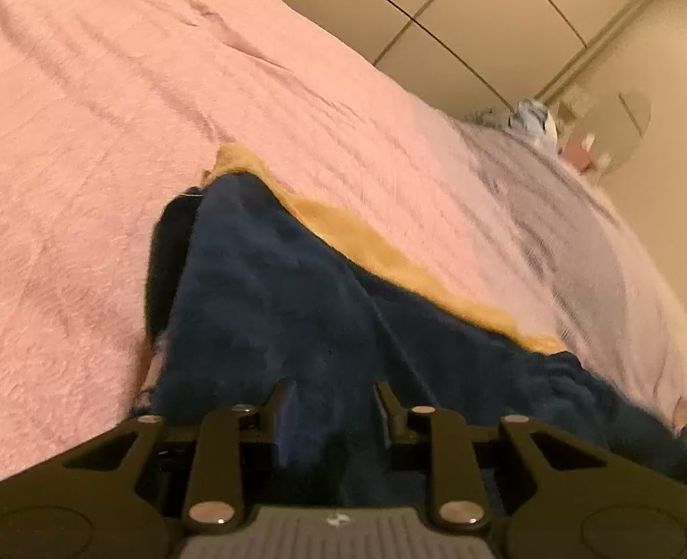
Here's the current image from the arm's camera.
The estimated depth of pixel (205, 100) from the camera is 39 cm.
Comparing the round side table at (626, 128) with the pink bedspread at (59, 150), the object at greater depth is the round side table.
Pixel (148, 46) has a depth from the camera of 39 cm.
